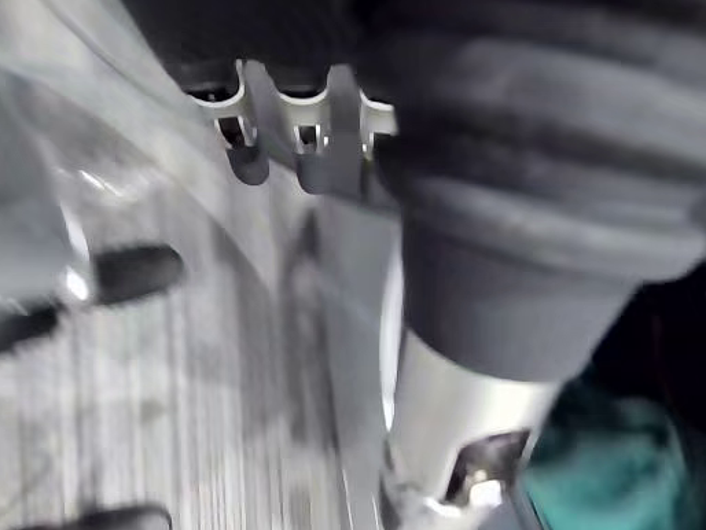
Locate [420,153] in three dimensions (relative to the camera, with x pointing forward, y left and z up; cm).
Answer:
(5.3, -0.9, 1.5)

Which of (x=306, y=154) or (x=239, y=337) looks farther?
(x=239, y=337)

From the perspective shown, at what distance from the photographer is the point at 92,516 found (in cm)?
49.1

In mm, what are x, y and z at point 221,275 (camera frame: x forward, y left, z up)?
(576, 181, -14)

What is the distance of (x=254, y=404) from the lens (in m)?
0.572

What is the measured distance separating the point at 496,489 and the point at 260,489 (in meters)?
0.572

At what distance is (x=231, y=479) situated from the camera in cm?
55.3

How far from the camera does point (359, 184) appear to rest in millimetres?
176

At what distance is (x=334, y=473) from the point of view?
603 millimetres

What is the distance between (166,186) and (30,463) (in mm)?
360

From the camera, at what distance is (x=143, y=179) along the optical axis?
1.822ft

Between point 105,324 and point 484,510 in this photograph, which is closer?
point 484,510

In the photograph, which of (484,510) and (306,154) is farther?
(306,154)

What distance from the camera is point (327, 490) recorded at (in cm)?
59.6

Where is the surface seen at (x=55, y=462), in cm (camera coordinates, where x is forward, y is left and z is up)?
(48.9, 34.2, -22.7)

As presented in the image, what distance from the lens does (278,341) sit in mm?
594

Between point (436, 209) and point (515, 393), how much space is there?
3.1 centimetres

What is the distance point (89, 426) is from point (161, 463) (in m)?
0.095

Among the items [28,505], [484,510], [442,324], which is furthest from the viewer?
[28,505]

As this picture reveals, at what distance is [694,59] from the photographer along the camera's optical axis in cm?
4.0

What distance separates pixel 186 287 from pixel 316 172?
0.443 m

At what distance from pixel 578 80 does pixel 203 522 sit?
64.2 centimetres

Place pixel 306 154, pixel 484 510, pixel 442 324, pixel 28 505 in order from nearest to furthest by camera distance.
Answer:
1. pixel 442 324
2. pixel 484 510
3. pixel 306 154
4. pixel 28 505
